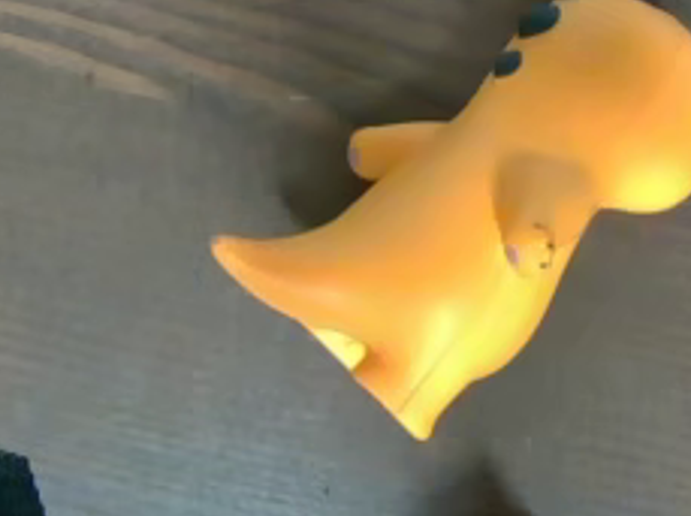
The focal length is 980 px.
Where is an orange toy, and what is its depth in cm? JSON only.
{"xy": [417, 279], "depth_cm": 24.4}
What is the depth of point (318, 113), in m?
0.314
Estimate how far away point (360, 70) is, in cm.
31.9
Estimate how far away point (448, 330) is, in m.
0.243
